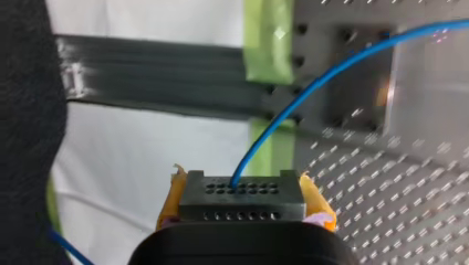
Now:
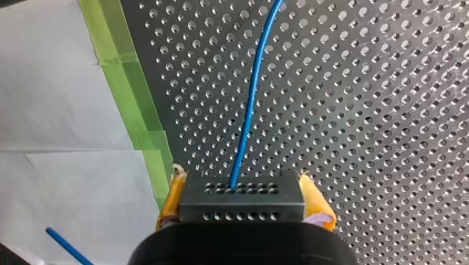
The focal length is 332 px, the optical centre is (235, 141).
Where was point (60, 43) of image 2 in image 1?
[216, 161]
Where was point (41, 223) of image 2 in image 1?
out of view
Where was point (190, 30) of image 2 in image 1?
[357, 203]
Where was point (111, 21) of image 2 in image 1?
[275, 163]
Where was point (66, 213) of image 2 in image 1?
out of view
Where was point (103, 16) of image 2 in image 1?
[269, 156]
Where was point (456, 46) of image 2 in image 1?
out of view
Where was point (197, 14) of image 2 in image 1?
[372, 193]
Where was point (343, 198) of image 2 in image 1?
out of view
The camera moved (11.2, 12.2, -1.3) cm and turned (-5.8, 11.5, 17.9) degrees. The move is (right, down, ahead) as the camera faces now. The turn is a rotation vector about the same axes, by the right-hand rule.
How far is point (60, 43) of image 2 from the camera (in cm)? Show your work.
Match in image 1: (216, 161)
Lens distortion: small
With the camera's turn undone = (216, 161) rotated by (5.8, -11.5, -17.9) degrees = (151, 143)
Parallax in y = 143 - 43 = 100 px
Pixels from centre = 143 - 141 = 2 px
Depth = (focal length * move down - pixels from centre * move ahead) / parallax = (332 * 12.2 - 2 * (-1.3)) / 100 = (4050.4 - (-2.6)) / 100 = 4053 / 100 = 40.5 cm
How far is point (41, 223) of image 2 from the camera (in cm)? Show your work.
Match in image 1: out of view, so can't triangulate
Estimated depth ≈ 57.7 cm
